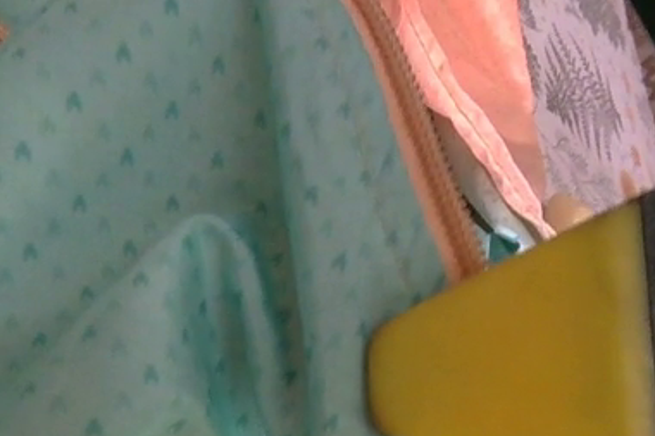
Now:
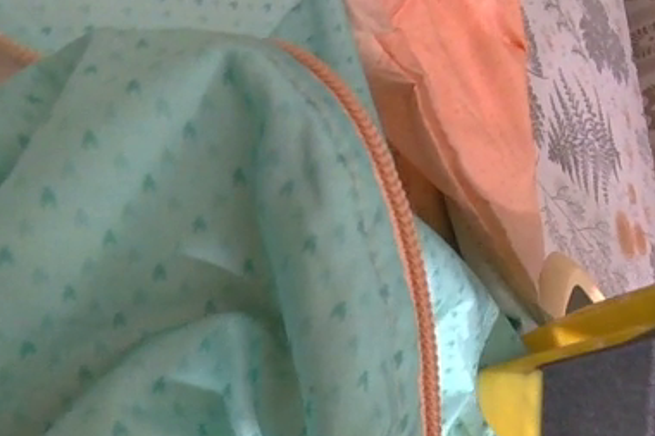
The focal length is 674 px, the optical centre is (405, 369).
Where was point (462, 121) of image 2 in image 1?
[453, 46]
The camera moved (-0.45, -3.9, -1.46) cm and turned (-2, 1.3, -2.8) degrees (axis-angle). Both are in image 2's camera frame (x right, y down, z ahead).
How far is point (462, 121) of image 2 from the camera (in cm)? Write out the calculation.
In image 1: (453, 46)
Lens distortion: small
With the camera's turn undone = (453, 46) rotated by (2, -1.3, 2.8) degrees = (455, 20)
Parallax in y = 20 − 121 = -101 px
Pixels from centre = 20 − 369 = -349 px
Depth = (focal length × move down − pixels from centre × move ahead) / parallax = (674 × (-3.9) − (-349) × (-1.46)) / (-101) = (-2628.6 − 509.54) / (-101) = -3138.14 / (-101) = 31.1 cm
